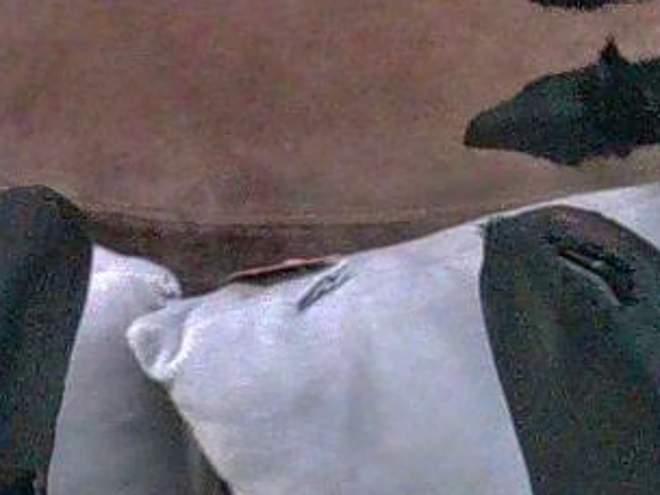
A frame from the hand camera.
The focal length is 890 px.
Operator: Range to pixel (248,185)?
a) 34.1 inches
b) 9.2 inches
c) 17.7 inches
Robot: c
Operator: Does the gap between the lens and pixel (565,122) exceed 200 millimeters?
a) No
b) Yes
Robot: b
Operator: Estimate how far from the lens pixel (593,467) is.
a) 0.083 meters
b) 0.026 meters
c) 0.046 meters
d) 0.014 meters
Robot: a
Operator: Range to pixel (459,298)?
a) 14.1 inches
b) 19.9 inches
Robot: a
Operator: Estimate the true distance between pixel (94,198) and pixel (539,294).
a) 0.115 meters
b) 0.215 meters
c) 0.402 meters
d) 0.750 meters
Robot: c
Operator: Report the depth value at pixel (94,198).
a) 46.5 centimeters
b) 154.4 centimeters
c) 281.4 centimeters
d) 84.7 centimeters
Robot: a
